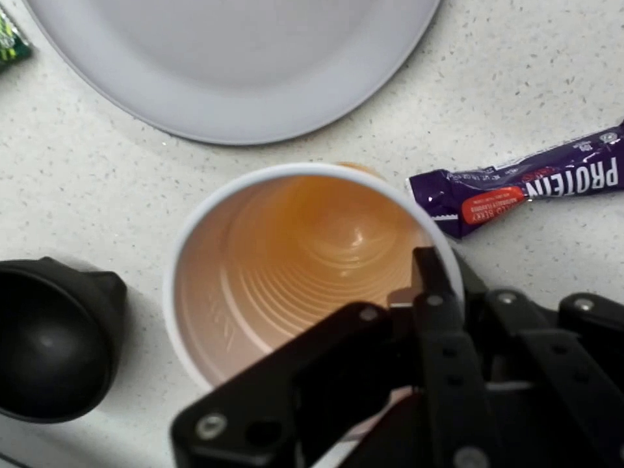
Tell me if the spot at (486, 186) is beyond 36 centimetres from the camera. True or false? False
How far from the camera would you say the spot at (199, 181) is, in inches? Approximately 13.3 inches
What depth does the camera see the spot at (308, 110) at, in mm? Approximately 296 millimetres
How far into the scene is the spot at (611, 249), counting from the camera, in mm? Approximately 305 millimetres
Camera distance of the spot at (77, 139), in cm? Approximately 34.2 centimetres
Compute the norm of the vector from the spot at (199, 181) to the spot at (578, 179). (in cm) Approximately 24.5 centimetres
